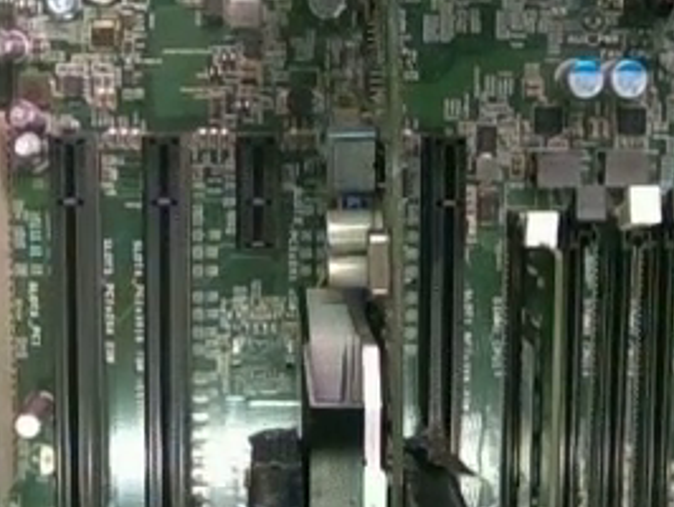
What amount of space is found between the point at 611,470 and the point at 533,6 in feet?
0.351

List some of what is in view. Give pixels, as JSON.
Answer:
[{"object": "gpu", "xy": [343, 500]}]

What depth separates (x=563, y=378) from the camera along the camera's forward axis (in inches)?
9.12

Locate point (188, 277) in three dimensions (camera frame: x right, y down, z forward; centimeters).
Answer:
(-3.4, 0.5, 22.6)

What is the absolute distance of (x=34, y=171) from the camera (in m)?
0.220

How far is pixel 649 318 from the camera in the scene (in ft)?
0.754

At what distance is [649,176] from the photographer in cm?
22.5

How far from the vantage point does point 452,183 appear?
0.222 m

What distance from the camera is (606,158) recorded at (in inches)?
8.76

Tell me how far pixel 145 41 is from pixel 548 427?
0.413ft

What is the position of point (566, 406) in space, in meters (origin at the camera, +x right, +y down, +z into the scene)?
(0.052, 0.034, 0.233)

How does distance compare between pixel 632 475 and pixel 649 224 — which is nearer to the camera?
pixel 649 224

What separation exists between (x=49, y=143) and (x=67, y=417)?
0.205 feet

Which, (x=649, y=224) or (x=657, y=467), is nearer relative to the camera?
(x=649, y=224)

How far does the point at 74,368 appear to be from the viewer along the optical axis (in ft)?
0.748

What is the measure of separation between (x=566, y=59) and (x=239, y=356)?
0.325 ft

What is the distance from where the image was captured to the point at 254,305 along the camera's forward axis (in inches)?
8.97
